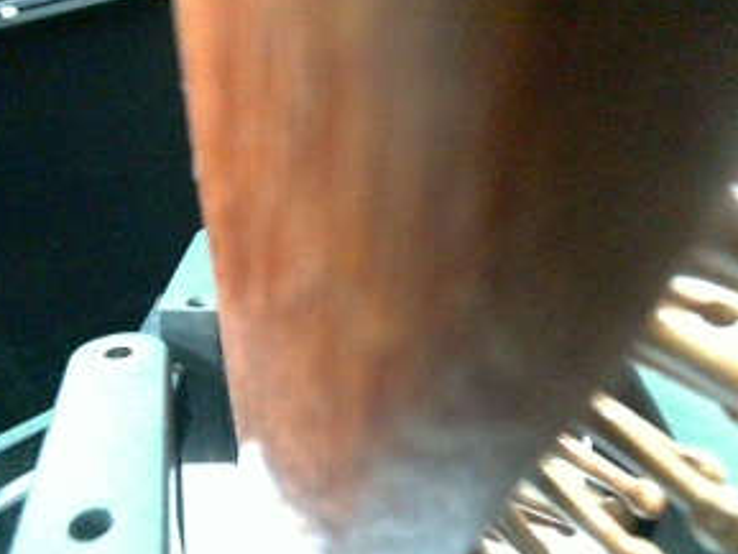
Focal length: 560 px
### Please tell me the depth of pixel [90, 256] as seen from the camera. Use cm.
around 117.0 cm

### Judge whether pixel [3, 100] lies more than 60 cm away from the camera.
yes

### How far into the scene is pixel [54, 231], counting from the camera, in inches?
around 43.9 in

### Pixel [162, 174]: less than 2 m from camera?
yes

